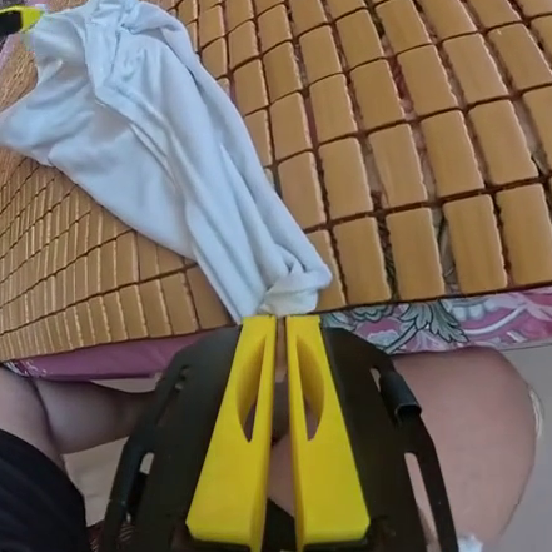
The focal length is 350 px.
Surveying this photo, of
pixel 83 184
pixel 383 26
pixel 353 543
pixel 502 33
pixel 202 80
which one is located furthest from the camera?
pixel 83 184

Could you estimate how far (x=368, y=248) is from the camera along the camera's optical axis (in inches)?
5.86

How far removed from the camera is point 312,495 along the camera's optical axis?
0.06 m

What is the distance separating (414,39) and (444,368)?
0.550ft

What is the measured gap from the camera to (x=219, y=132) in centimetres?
19.0

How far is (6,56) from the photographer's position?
2.303ft

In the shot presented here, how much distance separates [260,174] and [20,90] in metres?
0.64

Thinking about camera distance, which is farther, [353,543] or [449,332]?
[449,332]

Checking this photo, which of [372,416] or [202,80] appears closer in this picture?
[372,416]

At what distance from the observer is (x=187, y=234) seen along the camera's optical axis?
197 millimetres

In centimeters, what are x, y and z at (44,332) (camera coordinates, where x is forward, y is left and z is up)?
(31.6, 24.2, -5.4)

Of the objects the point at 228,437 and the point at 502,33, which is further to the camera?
the point at 502,33

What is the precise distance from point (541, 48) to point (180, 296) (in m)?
0.23

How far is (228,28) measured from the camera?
8.21 inches

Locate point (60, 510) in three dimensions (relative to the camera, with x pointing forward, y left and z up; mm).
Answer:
(307, 257, -268)

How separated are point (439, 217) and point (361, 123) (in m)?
0.06

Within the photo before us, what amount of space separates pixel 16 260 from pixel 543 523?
96.7cm

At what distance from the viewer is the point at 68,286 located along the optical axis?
0.28 metres

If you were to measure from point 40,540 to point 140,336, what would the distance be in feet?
0.91

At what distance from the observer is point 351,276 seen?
15.3 cm

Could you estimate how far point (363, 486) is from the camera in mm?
60

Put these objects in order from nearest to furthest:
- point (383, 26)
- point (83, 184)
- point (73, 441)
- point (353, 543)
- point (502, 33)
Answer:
point (353, 543), point (502, 33), point (383, 26), point (83, 184), point (73, 441)

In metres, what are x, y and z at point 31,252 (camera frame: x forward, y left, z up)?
(0.347, 0.280, 0.033)
